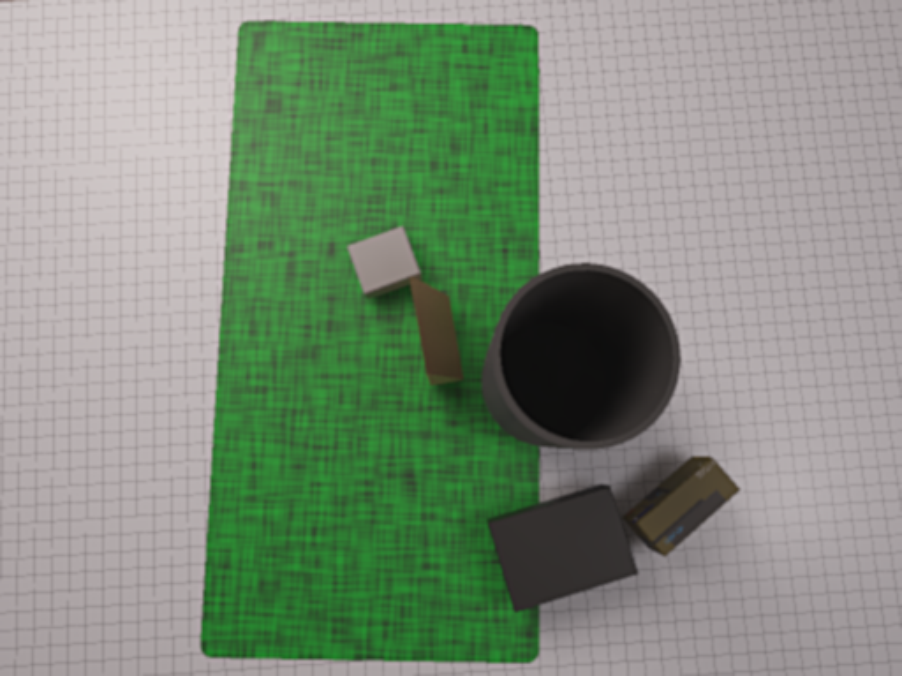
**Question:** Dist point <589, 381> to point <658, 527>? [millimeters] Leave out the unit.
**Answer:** 114

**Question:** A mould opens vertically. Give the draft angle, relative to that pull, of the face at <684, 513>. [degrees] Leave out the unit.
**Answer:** 90

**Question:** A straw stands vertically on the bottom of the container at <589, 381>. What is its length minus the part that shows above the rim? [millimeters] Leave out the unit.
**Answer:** 164

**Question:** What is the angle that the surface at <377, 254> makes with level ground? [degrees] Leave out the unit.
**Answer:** 0

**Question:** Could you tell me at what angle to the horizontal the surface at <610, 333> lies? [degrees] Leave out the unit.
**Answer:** 90

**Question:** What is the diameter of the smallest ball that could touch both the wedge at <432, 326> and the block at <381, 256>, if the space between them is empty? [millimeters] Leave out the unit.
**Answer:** 14

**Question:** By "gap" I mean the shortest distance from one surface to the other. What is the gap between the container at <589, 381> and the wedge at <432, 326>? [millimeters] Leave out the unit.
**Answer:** 13

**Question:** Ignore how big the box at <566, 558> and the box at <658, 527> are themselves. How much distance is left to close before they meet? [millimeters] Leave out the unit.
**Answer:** 7

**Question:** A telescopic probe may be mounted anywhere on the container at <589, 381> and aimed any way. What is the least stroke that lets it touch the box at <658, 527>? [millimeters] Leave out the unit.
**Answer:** 61

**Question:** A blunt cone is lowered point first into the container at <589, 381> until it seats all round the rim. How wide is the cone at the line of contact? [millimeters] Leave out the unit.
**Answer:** 90

